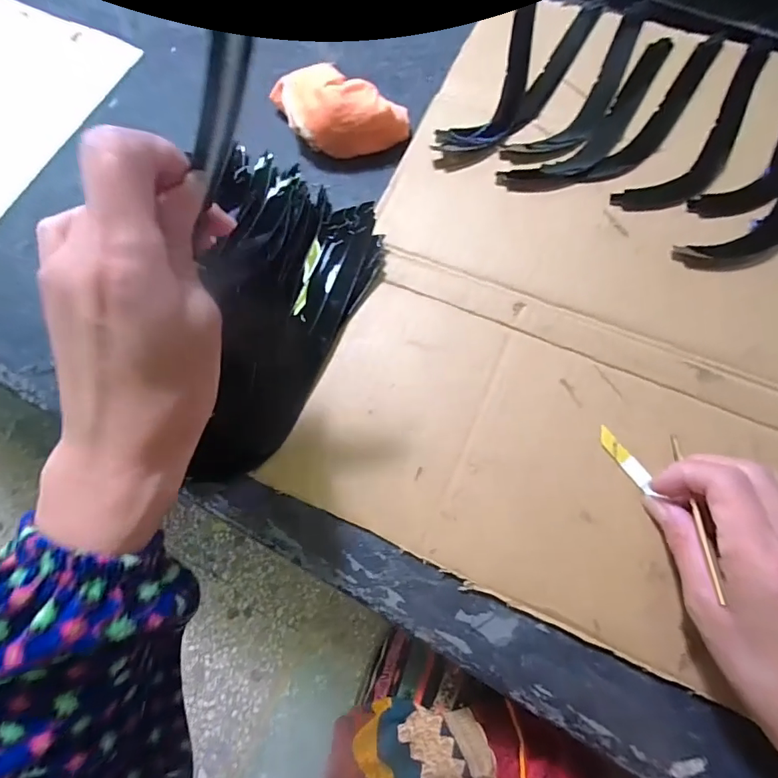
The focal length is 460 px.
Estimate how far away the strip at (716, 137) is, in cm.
35.1
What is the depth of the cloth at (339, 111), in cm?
35.9
